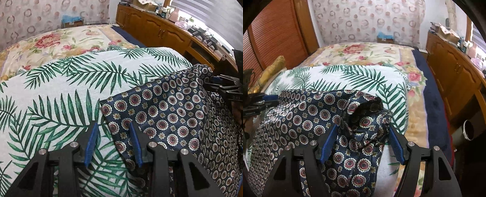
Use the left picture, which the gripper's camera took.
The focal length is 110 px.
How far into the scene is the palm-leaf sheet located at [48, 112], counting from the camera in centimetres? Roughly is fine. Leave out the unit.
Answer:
13
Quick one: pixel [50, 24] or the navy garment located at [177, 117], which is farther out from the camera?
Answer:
pixel [50, 24]
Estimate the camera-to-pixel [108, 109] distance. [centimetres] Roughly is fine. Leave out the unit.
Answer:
14
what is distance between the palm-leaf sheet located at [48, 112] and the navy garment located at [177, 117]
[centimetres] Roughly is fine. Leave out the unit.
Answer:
18
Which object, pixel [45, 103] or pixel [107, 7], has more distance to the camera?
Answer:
pixel [107, 7]
